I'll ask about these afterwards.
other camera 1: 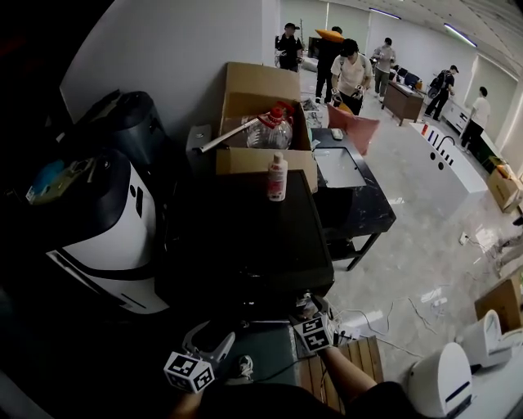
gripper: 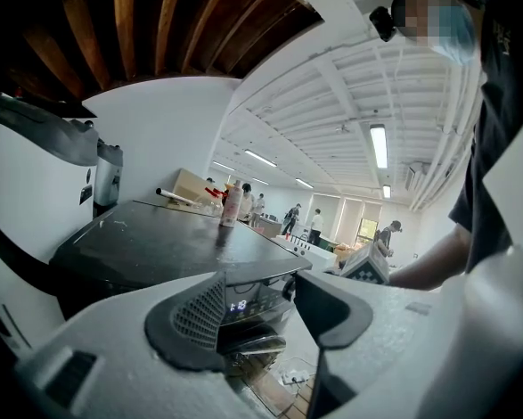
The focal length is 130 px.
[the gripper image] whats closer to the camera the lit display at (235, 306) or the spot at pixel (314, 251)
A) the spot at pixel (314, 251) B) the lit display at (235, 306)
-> B
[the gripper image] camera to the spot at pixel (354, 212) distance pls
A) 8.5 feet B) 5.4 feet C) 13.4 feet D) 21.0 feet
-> C
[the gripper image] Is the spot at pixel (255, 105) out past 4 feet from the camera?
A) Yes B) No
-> A
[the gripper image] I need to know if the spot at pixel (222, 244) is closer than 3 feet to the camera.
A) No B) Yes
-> B
